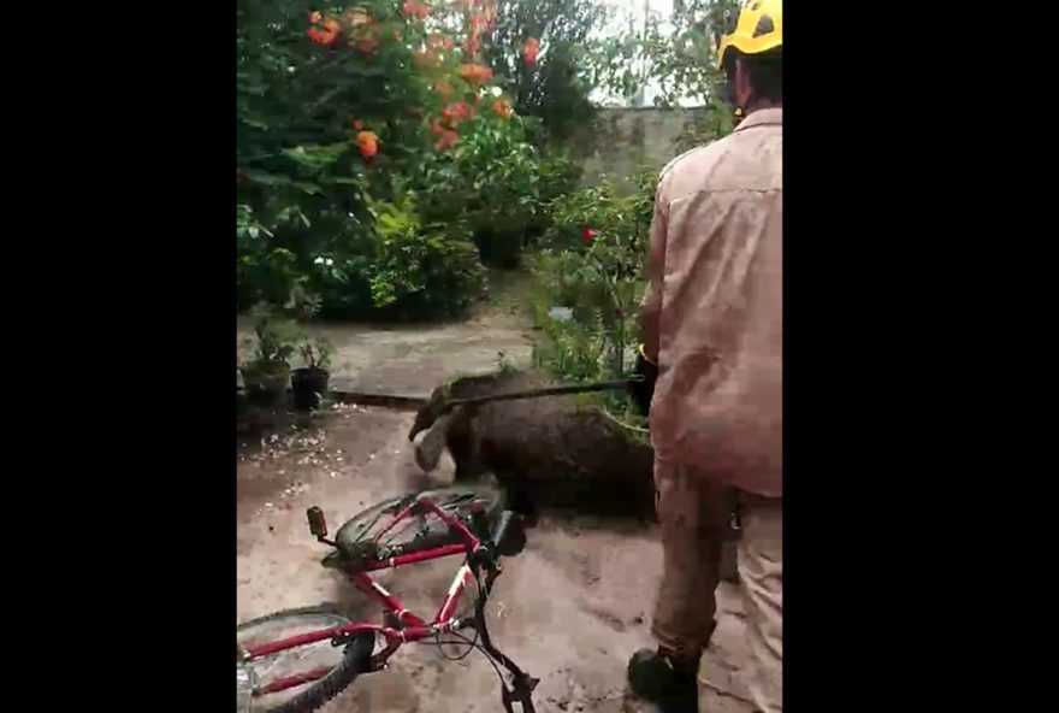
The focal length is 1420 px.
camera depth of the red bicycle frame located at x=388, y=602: 403 centimetres.
